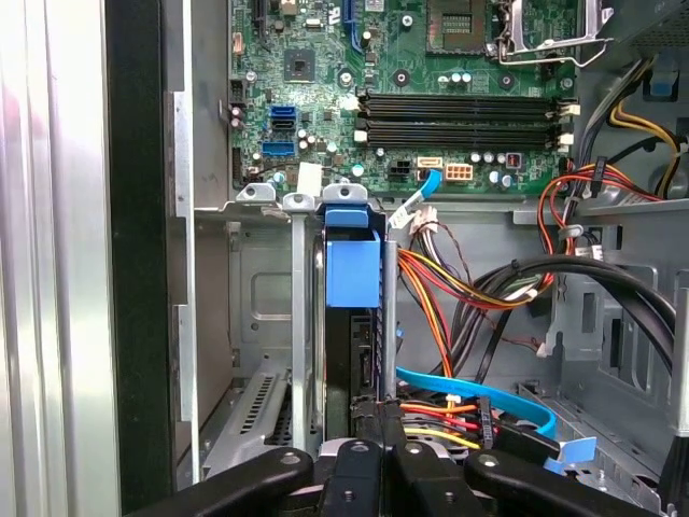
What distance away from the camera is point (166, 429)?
0.153 metres

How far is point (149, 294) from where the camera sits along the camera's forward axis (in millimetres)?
150

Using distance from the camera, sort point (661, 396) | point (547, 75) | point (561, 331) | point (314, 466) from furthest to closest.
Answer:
point (547, 75) > point (561, 331) > point (661, 396) > point (314, 466)

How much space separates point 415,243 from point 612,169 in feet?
0.449

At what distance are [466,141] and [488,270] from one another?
0.097 m

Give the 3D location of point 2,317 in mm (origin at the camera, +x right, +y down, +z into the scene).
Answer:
(-261, 41, 321)

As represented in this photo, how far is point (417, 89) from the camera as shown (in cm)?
30.1

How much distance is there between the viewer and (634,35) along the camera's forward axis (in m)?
0.259

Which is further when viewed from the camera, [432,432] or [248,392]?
[248,392]

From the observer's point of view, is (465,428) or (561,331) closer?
(465,428)

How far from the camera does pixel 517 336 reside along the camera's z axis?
13.06 inches

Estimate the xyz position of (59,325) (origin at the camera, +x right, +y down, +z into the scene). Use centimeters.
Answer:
(-21.9, 4.8, 32.4)

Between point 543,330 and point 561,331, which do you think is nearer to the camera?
point 561,331

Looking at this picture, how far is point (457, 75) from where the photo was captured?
0.293 metres

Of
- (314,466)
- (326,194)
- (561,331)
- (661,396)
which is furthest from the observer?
(561,331)

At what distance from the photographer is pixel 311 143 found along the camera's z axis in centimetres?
30.0

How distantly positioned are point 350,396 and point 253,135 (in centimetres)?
20.2

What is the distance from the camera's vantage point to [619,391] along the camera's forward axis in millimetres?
257

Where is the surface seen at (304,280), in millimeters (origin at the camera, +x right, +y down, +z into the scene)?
(-16, 7, 171)

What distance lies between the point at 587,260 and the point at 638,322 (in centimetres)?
4.5

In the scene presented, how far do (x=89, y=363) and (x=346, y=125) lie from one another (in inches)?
10.44

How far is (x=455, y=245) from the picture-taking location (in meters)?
0.319

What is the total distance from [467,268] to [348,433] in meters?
0.185
